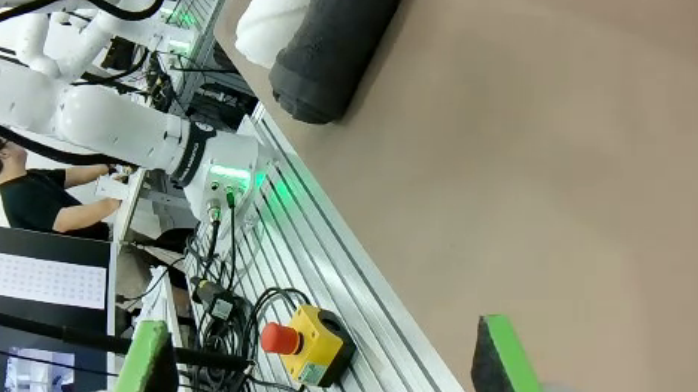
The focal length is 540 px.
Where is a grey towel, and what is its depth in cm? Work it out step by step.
Position in the image: (342, 18)
Opposite edges: (310, 0), (384, 36)
Apparent size = √((384 − 310)² + (36 − 0)²) = 82 px
Physical size ≈ 7.7 cm
Distance from the camera = focal length × physical size ÷ apparent size = 540 × 7.7 ÷ 82 = 50.7 cm
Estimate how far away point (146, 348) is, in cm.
13.0
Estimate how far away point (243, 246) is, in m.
1.014
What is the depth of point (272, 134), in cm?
103.1
